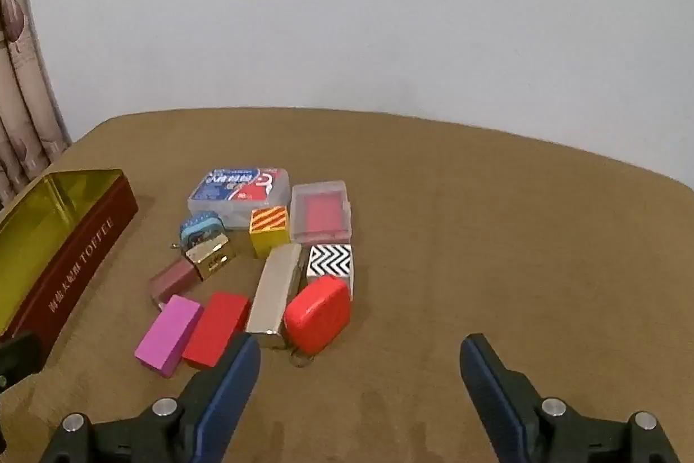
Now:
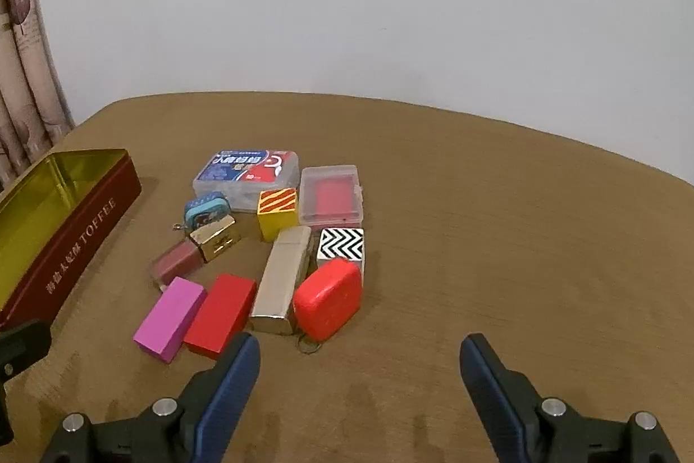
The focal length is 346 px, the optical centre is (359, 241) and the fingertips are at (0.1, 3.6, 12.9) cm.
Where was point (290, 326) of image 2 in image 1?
[283, 341]
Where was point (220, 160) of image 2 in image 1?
[213, 180]
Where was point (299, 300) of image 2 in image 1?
[291, 315]
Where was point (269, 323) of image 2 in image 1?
[263, 338]
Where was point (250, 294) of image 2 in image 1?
[244, 310]
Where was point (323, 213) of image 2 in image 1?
[313, 230]
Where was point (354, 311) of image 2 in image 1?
[343, 325]
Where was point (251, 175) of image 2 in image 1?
[243, 193]
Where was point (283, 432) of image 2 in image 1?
[279, 442]
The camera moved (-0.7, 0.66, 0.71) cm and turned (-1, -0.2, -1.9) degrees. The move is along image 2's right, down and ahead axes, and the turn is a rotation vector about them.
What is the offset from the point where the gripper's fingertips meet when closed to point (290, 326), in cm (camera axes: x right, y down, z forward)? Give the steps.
Same point in image 1: (283, 341)
Lens distortion: small
Corrected for the turn = (283, 341) rotated by (1, 0.2, 1.9) degrees = (281, 332)
Parallax in x = 281 - 290 = -9 px, too small to triangulate
Estimated depth ~ 21.5 cm
Right of the camera ~ -4.4 cm
Down from the camera ~ 5.5 cm
Offset = (right, down, depth) - fingertips = (-4.4, 5.5, 21.5) - (0.1, 3.6, 12.9) = (-4.5, 1.9, 8.6) cm
If I closed now, would that point be between the fingertips? no
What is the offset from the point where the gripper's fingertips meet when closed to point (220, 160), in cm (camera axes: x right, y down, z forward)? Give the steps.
Same point in image 1: (213, 180)
Lens distortion: small
Corrected for the turn = (213, 180) rotated by (1, 0.2, 1.9) degrees = (216, 169)
Parallax in y = 169 - 160 = 9 px, too small to triangulate
Estimated depth ~ 31.7 cm
Right of the camera ~ -13.7 cm
Down from the camera ~ -8.0 cm
Offset = (right, down, depth) - fingertips = (-13.7, -8.0, 31.7) - (0.1, 3.6, 12.9) = (-13.8, -11.6, 18.8) cm
If I closed now, would that point be between the fingertips? no
